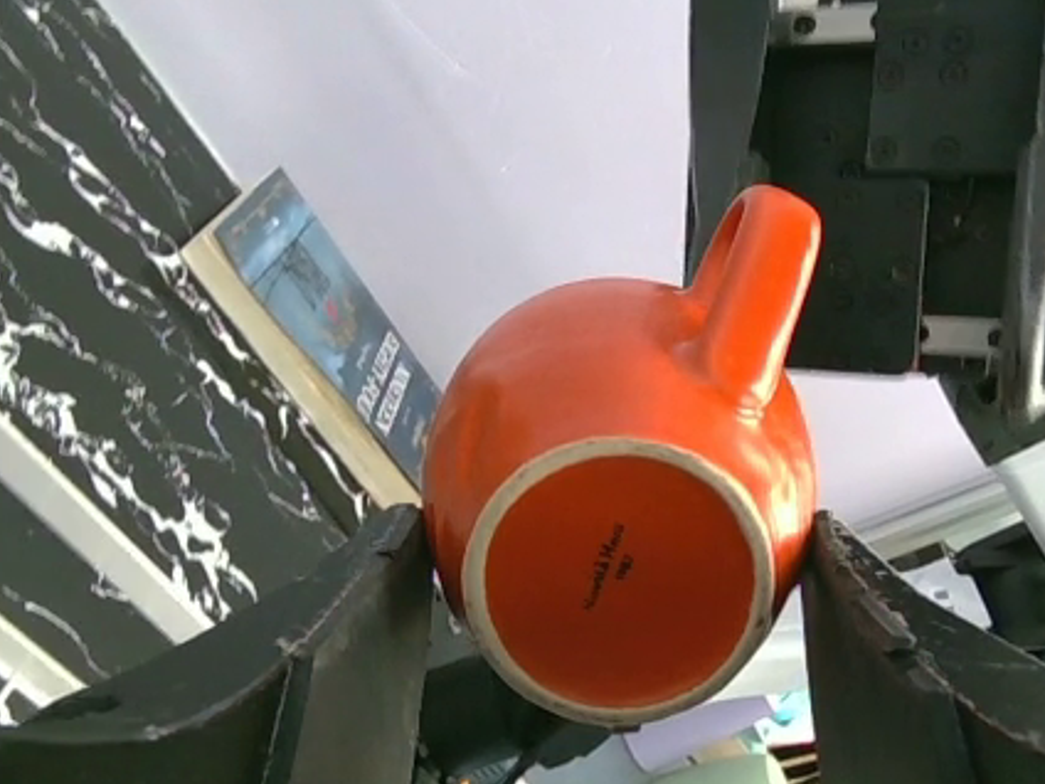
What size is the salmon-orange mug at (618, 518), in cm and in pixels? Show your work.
Physical size ~ 6.5 cm
Opposite edges: (615, 726), (623, 279)
Apparent size = sqrt((623 - 615)**2 + (726 - 279)**2) = 447 px
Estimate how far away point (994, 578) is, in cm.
54.3
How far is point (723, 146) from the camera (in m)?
0.22
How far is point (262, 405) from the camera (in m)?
0.54
